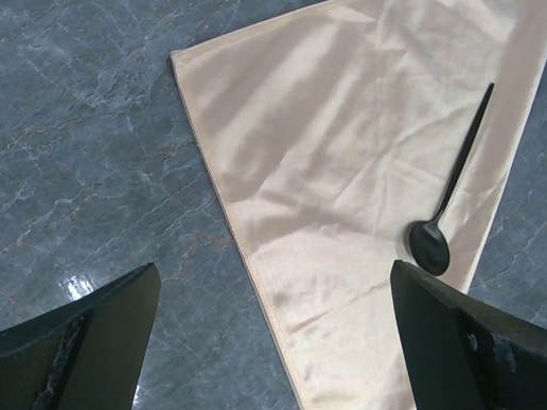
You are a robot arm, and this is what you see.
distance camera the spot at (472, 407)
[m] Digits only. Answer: 0.086
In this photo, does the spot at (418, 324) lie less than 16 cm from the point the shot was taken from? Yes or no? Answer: yes
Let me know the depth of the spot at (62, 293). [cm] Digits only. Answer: 30.5
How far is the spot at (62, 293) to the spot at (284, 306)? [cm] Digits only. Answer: 17.4
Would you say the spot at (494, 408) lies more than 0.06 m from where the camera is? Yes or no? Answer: yes
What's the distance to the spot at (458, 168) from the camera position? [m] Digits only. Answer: 0.404
